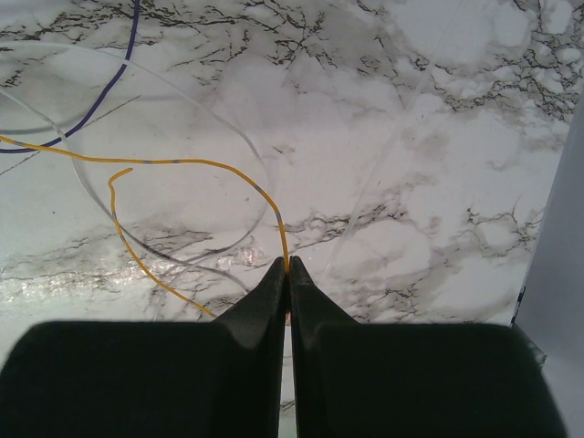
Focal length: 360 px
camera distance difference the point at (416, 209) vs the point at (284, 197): 4.3 cm
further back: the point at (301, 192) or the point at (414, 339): the point at (301, 192)
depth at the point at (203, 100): 18.8 cm
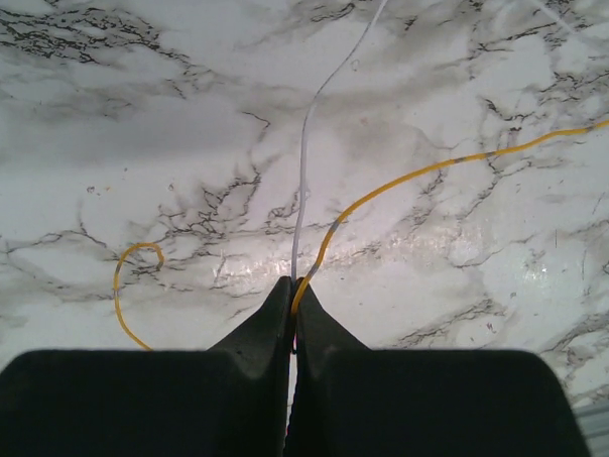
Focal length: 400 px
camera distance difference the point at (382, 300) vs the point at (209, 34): 6.9 cm
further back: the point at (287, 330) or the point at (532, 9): the point at (532, 9)
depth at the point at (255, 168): 20.4 cm
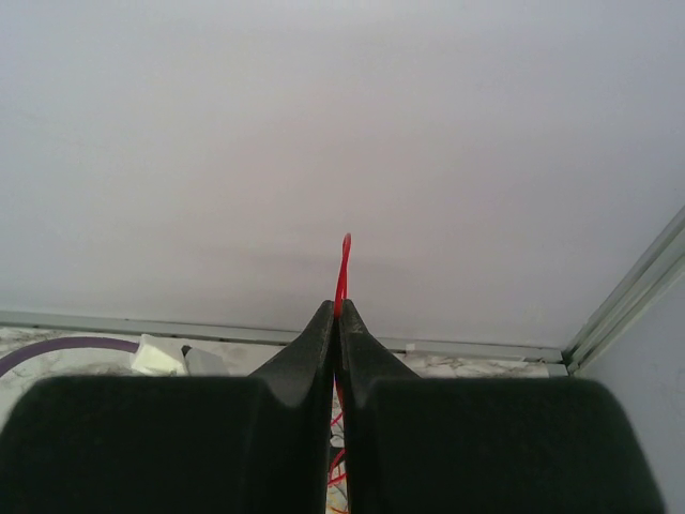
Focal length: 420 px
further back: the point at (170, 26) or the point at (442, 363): the point at (442, 363)
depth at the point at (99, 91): 44.1 cm
